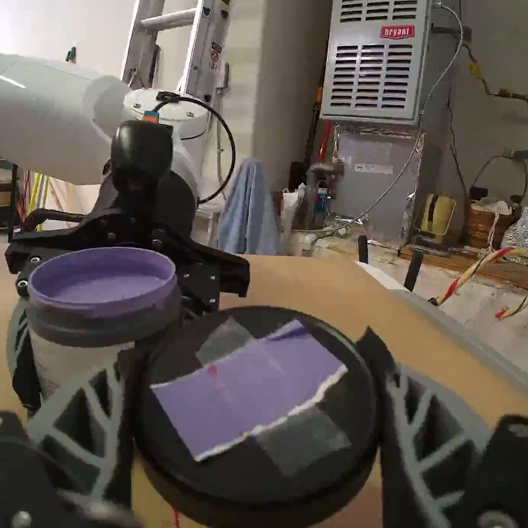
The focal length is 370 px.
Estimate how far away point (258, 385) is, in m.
0.098
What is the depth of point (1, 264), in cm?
35.8
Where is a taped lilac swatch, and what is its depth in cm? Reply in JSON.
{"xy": [281, 374], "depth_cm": 10.2}
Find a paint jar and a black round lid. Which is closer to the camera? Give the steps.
Paint jar: at (104, 300), depth ~ 15.0 cm
Black round lid: at (237, 492), depth ~ 7.5 cm
Comparison: 7.5 < 15.0
Answer: black round lid
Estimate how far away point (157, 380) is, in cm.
10.0
